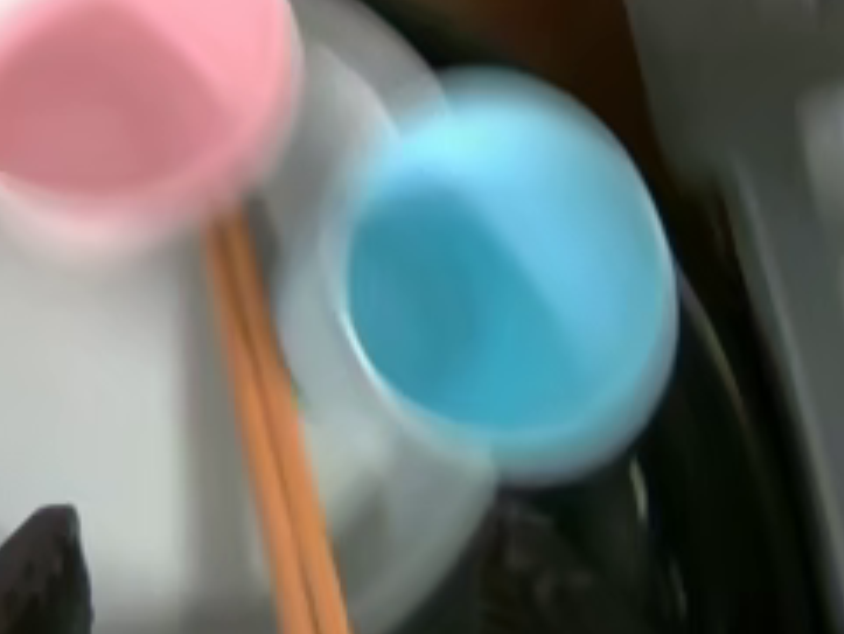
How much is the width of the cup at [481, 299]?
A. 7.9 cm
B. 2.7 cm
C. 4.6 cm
A.
